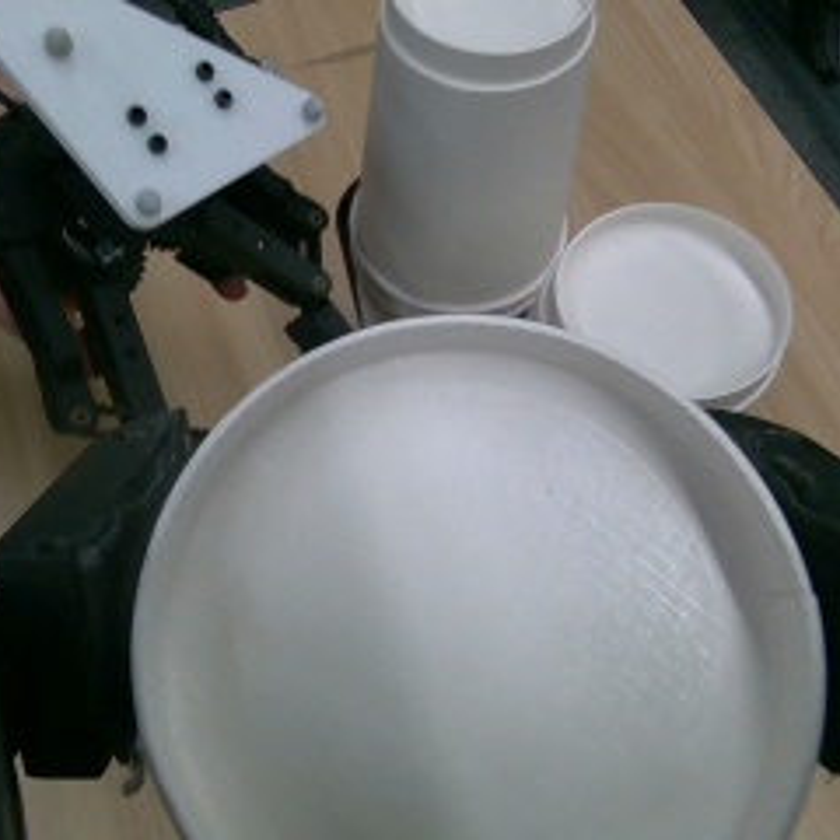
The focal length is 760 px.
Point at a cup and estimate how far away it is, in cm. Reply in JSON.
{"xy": [481, 61], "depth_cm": 21.0}
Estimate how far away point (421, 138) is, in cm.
23.7
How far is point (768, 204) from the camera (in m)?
0.482
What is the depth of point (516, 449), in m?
0.080
